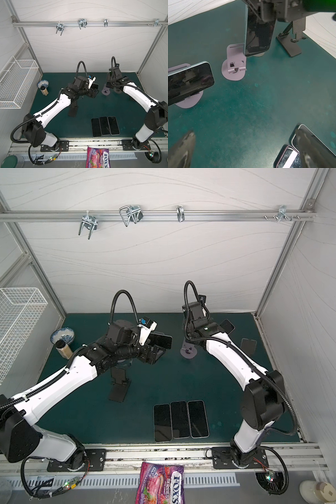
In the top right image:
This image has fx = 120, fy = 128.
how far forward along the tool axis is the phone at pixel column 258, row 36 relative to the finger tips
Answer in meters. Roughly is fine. around 0.18m
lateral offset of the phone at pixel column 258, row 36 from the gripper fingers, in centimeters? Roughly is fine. 3cm to the right
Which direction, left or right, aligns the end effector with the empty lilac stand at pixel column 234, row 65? left
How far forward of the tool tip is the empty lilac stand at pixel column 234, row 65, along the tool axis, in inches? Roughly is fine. around 10in
